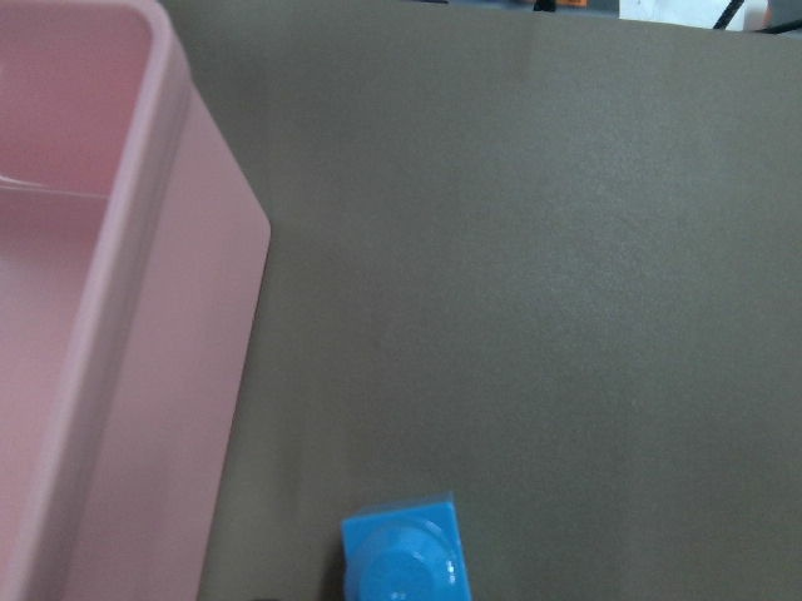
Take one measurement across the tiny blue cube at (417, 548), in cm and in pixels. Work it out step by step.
Physical span ≈ 3.1 cm
Opposite edges: (344, 552), (461, 547)
Span in the image = √((461 - 344)² + (552 - 547)²) = 117 px
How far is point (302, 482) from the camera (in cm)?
19.7
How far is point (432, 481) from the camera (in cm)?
19.4
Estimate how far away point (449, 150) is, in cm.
22.4
